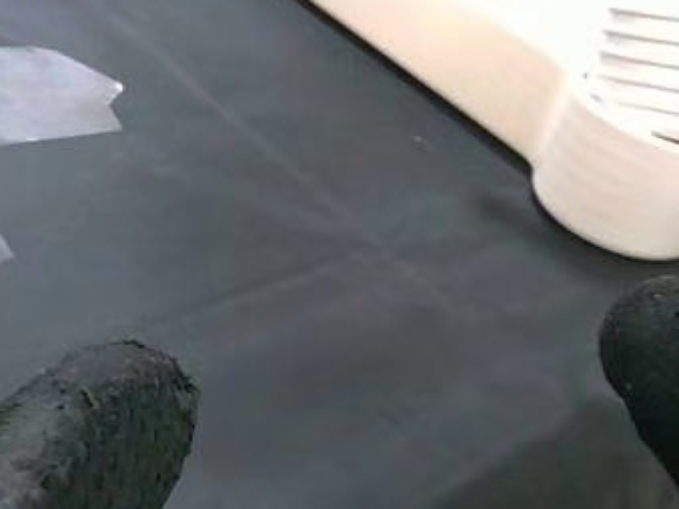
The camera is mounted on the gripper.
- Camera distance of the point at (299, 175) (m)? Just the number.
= 0.232
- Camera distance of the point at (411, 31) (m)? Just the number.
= 0.312
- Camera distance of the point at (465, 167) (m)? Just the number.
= 0.260
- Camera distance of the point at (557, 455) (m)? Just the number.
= 0.169
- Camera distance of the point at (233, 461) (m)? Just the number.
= 0.143
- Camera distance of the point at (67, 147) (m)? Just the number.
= 0.214
